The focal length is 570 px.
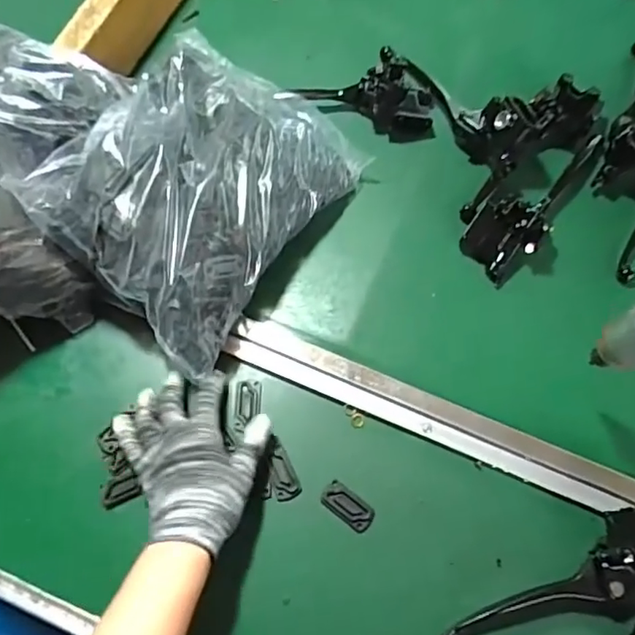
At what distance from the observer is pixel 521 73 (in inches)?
26.67

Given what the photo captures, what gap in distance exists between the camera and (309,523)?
50.1 centimetres

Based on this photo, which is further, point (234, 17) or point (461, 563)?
point (234, 17)

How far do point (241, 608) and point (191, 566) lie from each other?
0.10m

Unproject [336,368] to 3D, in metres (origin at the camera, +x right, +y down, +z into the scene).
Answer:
(0.019, 0.050, 0.548)

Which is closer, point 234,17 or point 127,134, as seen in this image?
point 127,134

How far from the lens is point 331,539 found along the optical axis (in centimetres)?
49.8

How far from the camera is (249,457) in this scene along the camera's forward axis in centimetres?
48.2

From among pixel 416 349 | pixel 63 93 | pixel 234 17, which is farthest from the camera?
pixel 234 17

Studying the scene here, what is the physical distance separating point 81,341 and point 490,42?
1.932 feet

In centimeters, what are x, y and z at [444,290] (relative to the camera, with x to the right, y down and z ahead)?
(13.0, -2.8, 58.2)

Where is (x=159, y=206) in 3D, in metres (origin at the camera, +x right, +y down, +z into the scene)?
(-0.139, -0.097, 0.499)

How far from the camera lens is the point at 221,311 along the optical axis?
51.5cm

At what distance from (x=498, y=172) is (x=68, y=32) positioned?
0.47m

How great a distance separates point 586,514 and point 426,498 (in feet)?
0.46

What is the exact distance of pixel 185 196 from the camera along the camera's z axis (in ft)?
1.68

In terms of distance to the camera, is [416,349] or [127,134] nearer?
[127,134]

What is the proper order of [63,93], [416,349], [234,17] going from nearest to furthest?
[63,93] → [416,349] → [234,17]

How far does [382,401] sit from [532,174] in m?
0.32

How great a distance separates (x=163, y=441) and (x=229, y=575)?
0.423 ft

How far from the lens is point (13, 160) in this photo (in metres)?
0.46

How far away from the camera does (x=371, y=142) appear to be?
0.64 metres

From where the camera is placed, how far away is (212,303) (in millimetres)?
508
